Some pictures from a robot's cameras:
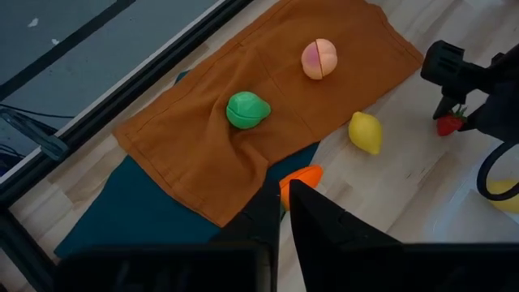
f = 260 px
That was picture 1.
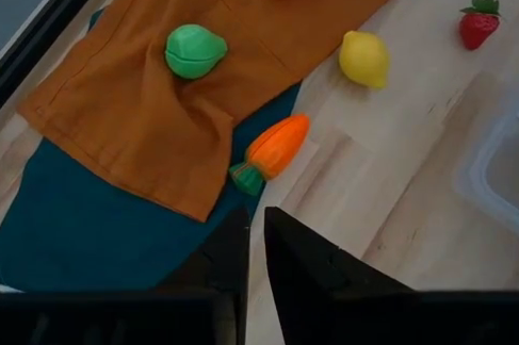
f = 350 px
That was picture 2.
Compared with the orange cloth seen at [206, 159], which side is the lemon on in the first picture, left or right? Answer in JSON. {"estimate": "right"}
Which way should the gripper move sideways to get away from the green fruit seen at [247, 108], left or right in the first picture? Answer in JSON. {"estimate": "right"}
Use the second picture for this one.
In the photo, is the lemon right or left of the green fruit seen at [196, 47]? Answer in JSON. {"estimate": "right"}
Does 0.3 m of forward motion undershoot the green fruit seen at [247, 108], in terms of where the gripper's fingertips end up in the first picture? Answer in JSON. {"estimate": false}
